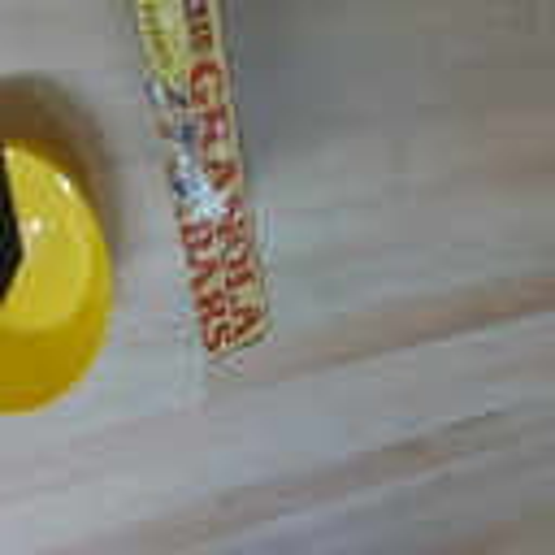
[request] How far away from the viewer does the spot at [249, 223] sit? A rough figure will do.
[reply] 25 centimeters
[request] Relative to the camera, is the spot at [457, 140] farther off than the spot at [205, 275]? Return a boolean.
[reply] true
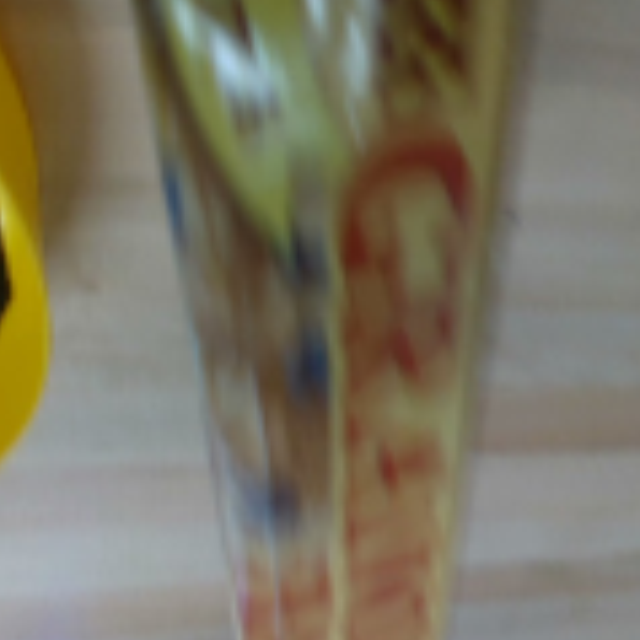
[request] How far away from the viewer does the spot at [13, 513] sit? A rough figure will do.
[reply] 30 centimeters
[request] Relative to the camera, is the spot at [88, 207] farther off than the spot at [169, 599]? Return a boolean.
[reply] false
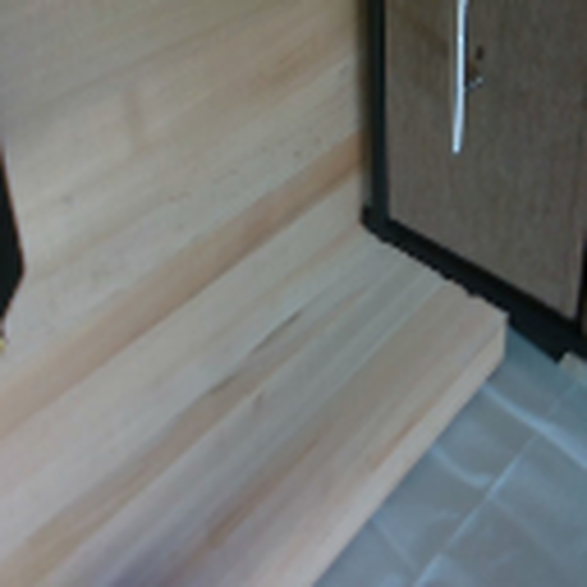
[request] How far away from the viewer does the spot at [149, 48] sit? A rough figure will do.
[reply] 42 centimeters
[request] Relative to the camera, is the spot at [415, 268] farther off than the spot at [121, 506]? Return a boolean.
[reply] true
